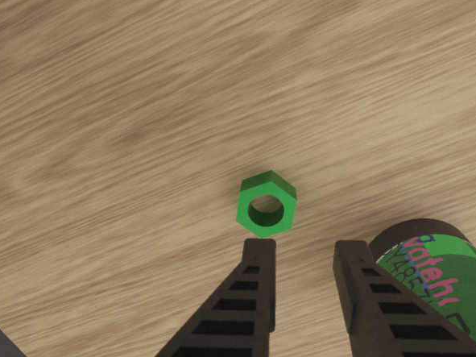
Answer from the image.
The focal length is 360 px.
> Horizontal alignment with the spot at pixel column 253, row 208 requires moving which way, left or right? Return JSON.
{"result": "left"}
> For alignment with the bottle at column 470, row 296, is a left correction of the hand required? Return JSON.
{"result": false}
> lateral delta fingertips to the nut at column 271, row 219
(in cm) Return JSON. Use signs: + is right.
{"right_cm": -1.1}
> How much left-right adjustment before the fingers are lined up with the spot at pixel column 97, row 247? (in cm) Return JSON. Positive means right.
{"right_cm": -10.2}
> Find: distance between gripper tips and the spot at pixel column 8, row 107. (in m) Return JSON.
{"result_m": 0.144}
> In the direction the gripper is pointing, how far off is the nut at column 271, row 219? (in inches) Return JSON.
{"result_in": 2.1}
